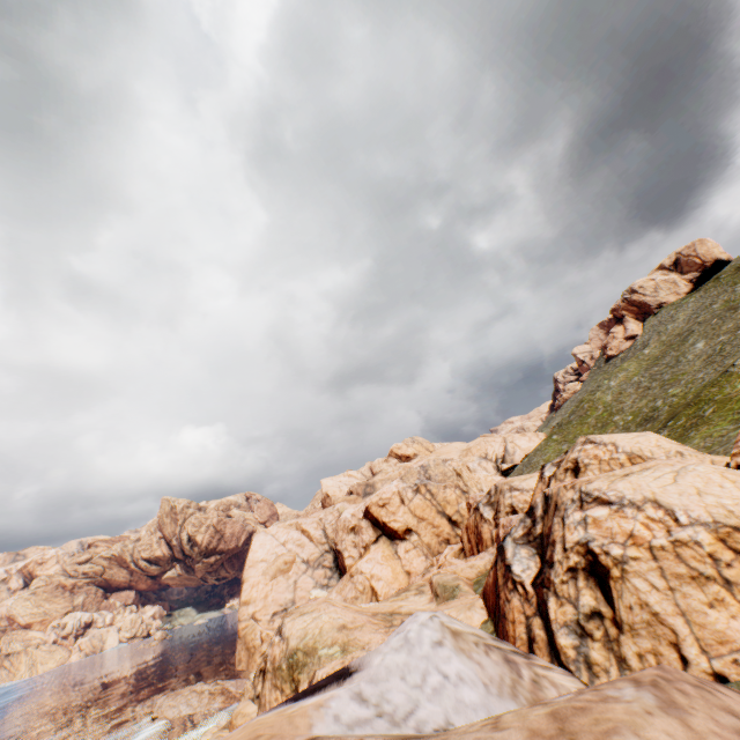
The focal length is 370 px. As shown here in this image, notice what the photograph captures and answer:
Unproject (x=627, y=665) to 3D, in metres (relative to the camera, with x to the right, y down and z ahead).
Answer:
(8.30, 9.53, 11.94)

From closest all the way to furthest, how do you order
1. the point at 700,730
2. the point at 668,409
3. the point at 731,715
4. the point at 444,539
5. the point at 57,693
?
the point at 700,730 < the point at 731,715 < the point at 668,409 < the point at 444,539 < the point at 57,693

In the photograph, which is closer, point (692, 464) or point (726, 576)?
point (726, 576)

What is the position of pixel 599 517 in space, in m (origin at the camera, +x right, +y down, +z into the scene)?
(9.02, 5.79, 14.54)

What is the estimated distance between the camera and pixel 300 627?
27797 mm

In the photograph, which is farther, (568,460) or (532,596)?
(568,460)

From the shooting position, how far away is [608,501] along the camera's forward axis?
1470cm

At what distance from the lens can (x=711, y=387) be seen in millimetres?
43031

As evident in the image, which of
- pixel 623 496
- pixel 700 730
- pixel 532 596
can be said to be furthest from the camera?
pixel 532 596

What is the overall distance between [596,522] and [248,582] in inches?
2704

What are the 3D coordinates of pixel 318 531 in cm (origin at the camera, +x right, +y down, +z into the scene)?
(-1011, 3169, 7269)

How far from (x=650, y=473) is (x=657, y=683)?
1502 cm

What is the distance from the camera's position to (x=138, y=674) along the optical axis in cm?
7200

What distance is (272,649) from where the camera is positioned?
1105 inches

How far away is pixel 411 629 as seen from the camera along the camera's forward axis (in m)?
6.39

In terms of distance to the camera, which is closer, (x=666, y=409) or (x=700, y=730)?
(x=700, y=730)

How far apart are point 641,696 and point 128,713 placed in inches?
2839

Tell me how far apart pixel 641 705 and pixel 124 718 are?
232ft

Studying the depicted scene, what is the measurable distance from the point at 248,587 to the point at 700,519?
233 feet

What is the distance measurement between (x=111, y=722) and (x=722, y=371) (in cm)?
9026

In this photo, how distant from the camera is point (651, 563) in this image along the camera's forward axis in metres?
12.3

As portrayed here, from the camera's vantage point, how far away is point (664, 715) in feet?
8.96

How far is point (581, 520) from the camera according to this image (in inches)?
591
